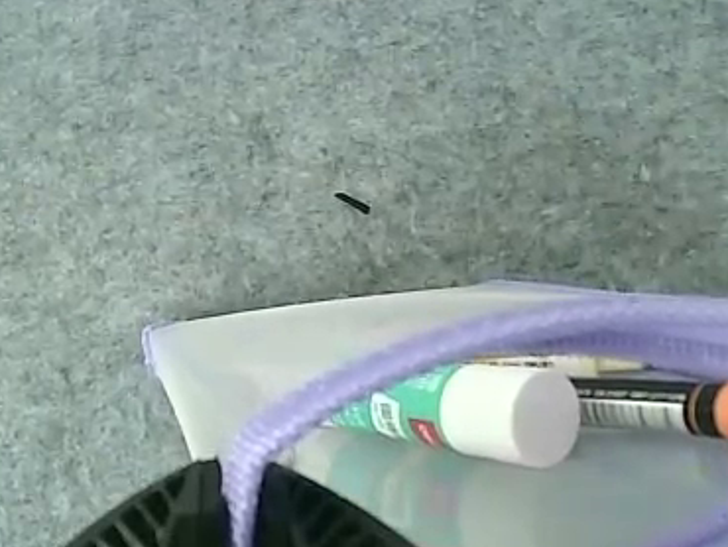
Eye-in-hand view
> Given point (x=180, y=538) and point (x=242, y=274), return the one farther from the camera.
Point (x=242, y=274)
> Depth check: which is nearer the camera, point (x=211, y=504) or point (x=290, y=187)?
Point (x=211, y=504)
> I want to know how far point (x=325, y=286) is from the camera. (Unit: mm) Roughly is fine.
About 317 mm
